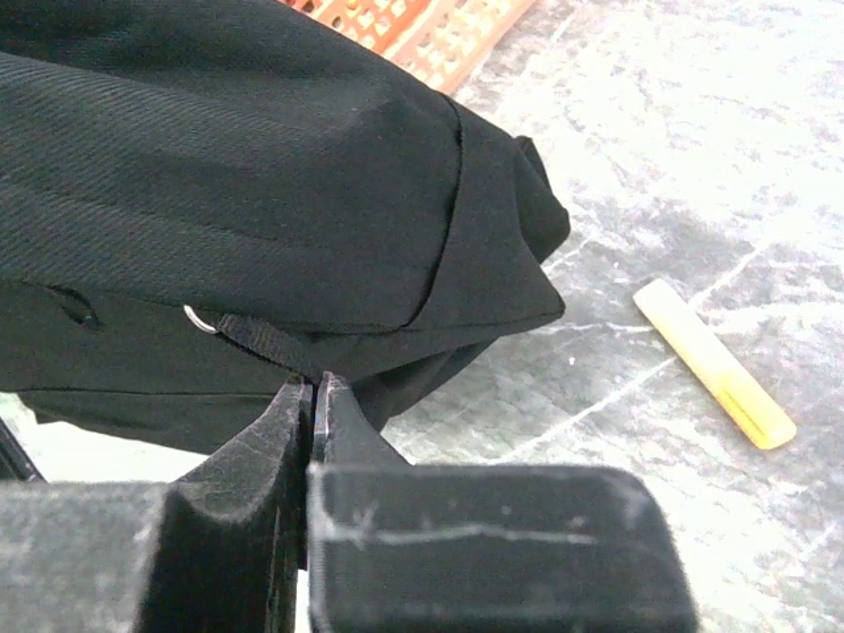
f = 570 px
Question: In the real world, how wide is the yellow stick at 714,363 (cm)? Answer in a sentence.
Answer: The yellow stick at 714,363 has a width of 2.5 cm.

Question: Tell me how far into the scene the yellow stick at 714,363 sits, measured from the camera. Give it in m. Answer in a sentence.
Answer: The yellow stick at 714,363 lies at roughly 0.350 m from the camera.

